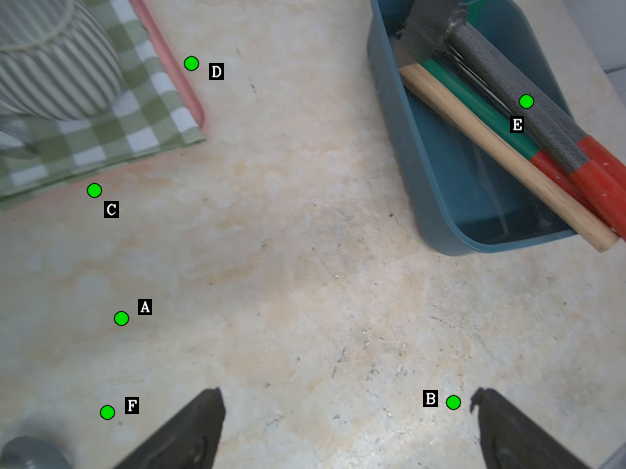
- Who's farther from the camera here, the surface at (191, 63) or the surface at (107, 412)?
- The surface at (191, 63).
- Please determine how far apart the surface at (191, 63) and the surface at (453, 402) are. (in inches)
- 18.3 in.
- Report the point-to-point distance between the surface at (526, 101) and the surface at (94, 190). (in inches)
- 18.0 in.
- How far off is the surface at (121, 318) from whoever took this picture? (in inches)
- 9.6 in.
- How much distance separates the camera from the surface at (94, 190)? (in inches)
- 10.8 in.
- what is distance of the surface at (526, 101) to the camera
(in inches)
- 11.0 in.
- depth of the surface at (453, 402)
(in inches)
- 10.2 in.
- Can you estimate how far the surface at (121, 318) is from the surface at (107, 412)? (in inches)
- 2.7 in.
